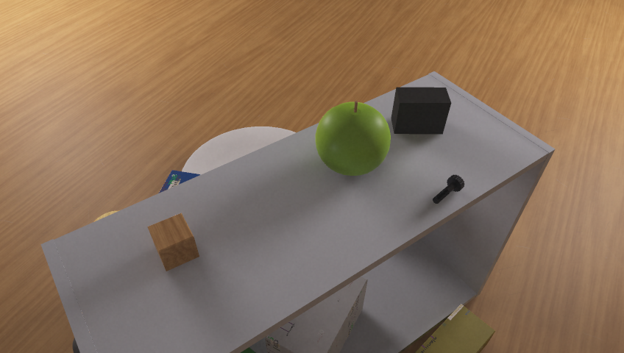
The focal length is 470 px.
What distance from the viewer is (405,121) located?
1.473 ft

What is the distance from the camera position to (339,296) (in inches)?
21.39

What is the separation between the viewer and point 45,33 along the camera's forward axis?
3.648ft

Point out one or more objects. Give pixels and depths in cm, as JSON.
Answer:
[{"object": "bolt", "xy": [451, 186], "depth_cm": 39.8}, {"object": "cube", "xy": [174, 241], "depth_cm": 33.5}, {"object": "block", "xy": [420, 110], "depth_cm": 44.0}]

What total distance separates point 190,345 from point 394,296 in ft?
1.221

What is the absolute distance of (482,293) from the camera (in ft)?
2.101

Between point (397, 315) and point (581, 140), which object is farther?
point (581, 140)

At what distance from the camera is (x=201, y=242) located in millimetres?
367

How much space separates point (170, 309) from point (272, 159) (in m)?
0.164

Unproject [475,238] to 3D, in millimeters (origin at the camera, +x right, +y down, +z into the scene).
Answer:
(204, 78, 584)

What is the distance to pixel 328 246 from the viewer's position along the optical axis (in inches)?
14.39

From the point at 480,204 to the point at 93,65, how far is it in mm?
865

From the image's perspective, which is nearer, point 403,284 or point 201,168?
point 403,284

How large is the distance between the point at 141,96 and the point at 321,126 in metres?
0.662

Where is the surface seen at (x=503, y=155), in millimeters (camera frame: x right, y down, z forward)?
(180, -20, 440)

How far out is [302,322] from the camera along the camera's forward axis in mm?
520

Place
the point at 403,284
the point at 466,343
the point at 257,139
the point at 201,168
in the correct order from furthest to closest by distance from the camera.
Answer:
the point at 257,139, the point at 201,168, the point at 403,284, the point at 466,343

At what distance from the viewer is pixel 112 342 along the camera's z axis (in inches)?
12.21
